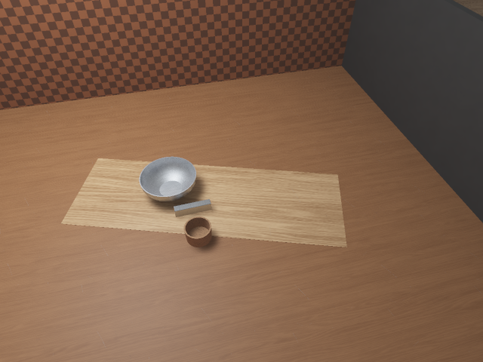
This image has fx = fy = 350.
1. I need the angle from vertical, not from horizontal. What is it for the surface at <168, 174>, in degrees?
about 58°
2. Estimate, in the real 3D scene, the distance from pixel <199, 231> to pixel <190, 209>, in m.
about 0.062 metres
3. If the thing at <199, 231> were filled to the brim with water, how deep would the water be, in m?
about 0.034 metres
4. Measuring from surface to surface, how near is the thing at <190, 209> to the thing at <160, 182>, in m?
about 0.015 metres
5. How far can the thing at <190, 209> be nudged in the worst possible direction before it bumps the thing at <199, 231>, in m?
about 0.041 metres
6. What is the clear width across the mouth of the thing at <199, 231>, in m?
about 0.056 metres
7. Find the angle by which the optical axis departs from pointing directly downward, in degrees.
about 44°
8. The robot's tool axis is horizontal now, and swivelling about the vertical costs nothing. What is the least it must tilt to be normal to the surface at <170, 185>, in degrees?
about 90°
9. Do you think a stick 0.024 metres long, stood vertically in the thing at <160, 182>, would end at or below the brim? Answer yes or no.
yes
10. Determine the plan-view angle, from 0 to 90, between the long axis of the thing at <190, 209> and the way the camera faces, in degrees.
about 75°
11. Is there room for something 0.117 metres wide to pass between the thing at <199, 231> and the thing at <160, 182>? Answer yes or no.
no
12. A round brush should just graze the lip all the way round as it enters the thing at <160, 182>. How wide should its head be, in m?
about 0.140 metres
